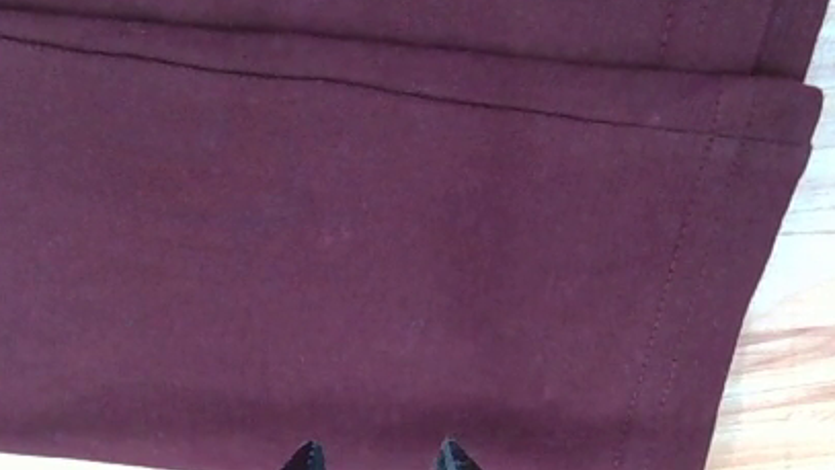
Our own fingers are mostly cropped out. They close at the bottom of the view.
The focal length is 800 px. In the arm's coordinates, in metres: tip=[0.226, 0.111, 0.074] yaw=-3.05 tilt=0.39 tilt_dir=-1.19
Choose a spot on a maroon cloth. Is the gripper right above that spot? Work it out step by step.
Maroon cloth: pixel (146, 165)
Going straight down, the gripper lands at: (410, 330)
Error right in the picture ≈ -0.062 m
Error up in the picture ≈ 0.041 m
Picture right, in the arm's axes = (cos(yaw), sin(yaw)) = (cos(-3.05), sin(-3.05)) = (-0.996, -0.091)
Picture up, in the arm's axes = (-sin(yaw), cos(yaw)) = (0.091, -0.996)
Move = error right · picture right + error up · picture up = -0.062 · (-0.996, -0.091) + 0.041 · (0.091, -0.996) = (0.065, -0.035) m
Target = tip + move = (0.226, 0.111) + (0.065, -0.035) = (0.291, 0.076) m
Length of the move = √(0.065² + (-0.035)²) = 0.074 m
Lined up (within 0.02 m)? 0.074 ≥ 0.02, so no
